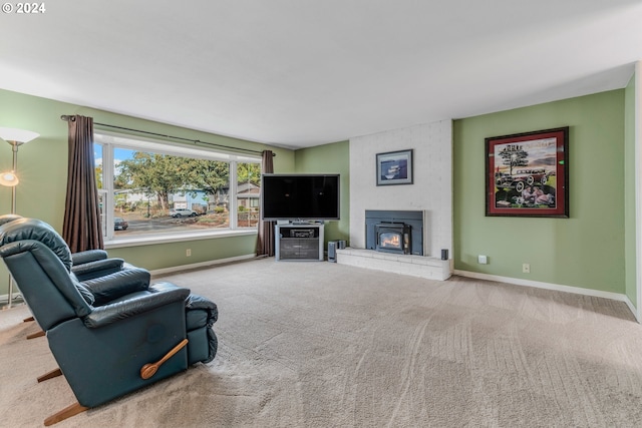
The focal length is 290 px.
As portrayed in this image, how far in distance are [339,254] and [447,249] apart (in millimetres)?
1841

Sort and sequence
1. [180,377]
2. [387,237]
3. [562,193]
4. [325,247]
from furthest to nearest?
[325,247] > [387,237] > [562,193] > [180,377]

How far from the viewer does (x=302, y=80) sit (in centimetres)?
300

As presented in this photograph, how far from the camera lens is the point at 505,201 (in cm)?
396

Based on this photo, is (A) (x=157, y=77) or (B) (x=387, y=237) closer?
(A) (x=157, y=77)

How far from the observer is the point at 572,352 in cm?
214

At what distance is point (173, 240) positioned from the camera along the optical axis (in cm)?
465

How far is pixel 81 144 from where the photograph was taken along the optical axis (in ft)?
11.9

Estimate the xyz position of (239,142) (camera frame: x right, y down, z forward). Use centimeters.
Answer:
(-157, -137, 559)

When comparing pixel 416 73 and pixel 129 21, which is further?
pixel 416 73

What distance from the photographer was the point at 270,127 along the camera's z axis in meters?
4.79

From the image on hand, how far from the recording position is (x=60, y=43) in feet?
7.57

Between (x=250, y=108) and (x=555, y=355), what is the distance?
398 centimetres

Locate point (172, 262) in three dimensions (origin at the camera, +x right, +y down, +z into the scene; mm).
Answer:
(-2399, 775, 4676)

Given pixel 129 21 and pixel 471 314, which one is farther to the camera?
pixel 471 314

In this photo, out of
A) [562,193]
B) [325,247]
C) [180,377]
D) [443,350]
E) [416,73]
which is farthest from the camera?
[325,247]

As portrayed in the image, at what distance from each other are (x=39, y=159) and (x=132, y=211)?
130 cm

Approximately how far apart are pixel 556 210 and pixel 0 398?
5.25m

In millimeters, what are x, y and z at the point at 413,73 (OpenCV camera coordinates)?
(913, -1382, 2857)

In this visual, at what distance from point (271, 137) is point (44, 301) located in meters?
4.53

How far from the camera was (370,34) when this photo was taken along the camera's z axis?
220 centimetres

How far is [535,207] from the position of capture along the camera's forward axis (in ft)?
12.3

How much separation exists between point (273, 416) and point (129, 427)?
70 cm
